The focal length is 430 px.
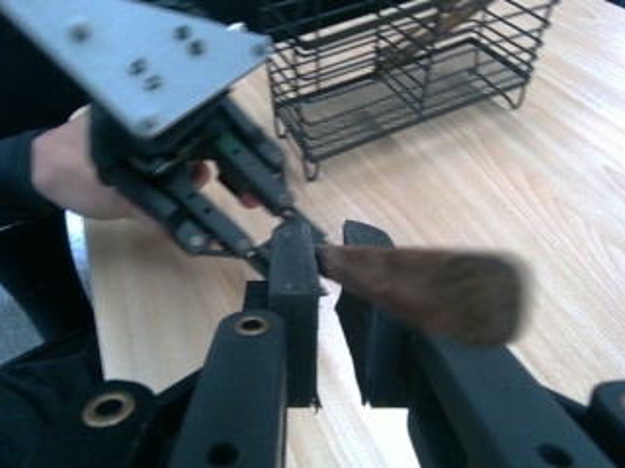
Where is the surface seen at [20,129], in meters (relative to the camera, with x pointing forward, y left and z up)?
(1.096, 0.790, 0.283)

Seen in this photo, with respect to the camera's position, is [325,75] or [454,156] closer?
[454,156]

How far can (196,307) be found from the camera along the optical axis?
282 mm

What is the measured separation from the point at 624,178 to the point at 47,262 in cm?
52.0

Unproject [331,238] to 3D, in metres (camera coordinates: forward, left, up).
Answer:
(0.310, -0.013, -0.004)

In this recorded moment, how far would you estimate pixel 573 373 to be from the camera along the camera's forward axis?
0.241m

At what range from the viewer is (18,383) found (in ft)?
1.019

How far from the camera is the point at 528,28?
1.543 ft

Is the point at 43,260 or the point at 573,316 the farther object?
the point at 43,260

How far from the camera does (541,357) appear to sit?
0.247m

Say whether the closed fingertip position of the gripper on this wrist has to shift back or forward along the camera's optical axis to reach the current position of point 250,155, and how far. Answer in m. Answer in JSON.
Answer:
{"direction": "forward", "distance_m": 0.097}

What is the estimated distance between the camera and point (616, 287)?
272 millimetres

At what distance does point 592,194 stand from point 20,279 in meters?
0.520

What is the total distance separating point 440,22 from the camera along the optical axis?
33.0 cm

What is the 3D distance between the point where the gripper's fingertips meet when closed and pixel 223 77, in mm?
84

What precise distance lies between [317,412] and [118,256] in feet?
0.615

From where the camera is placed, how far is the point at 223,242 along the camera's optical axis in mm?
206

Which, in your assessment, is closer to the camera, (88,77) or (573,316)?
(88,77)

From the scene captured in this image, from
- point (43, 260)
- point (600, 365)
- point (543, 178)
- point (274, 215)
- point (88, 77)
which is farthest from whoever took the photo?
point (43, 260)

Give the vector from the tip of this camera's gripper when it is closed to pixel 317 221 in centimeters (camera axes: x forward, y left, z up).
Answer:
(20.9, -0.1, 1.6)

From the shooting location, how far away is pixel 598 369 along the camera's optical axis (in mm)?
241

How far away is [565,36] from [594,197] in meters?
0.239

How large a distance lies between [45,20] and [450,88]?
0.357 meters

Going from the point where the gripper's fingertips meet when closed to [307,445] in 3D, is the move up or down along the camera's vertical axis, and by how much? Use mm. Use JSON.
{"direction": "down", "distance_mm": 106}

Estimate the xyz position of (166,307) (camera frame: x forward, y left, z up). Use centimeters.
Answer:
(28.3, 9.9, -5.0)

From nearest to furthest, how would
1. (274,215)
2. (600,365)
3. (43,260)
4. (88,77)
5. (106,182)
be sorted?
(88,77) < (106,182) < (274,215) < (600,365) < (43,260)

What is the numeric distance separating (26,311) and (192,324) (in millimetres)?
306
